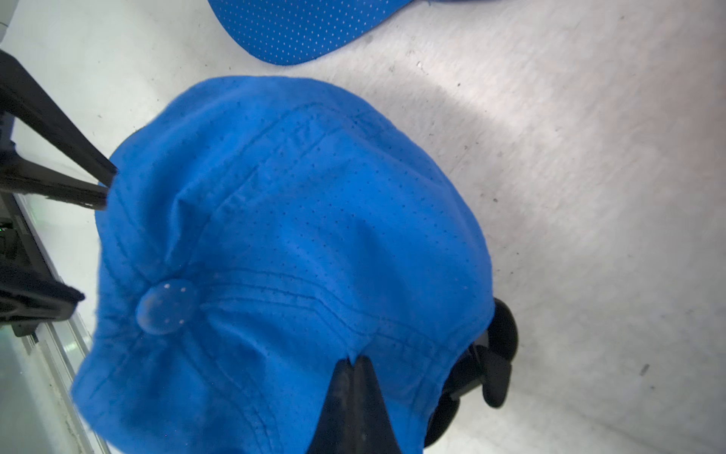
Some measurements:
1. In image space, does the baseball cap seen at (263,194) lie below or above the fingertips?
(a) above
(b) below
a
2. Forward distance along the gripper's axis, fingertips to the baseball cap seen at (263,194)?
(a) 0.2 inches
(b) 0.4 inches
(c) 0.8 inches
c
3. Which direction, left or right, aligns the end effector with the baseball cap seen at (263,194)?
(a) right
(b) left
b
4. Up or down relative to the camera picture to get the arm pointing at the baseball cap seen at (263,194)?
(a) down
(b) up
b
